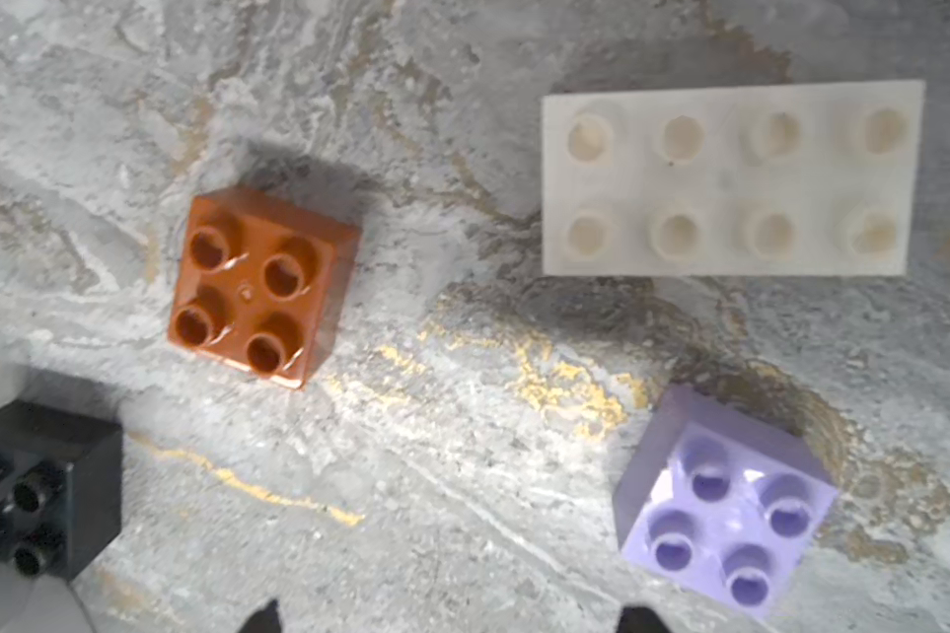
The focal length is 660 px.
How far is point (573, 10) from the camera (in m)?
0.135
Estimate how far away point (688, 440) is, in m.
0.132
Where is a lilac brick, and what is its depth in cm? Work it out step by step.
Location: (725, 492)
Edges: (681, 585), (760, 422)
Span in the image = sqrt((760 - 681)^2 + (585 - 422)^2) = 181 px
True span ≈ 3.5 cm
Depth = focal length * true span / span in the image = 660 * 3.5 / 181 = 12.8 cm
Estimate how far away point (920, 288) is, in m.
0.137
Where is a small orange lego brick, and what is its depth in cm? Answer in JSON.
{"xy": [264, 253], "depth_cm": 13.6}
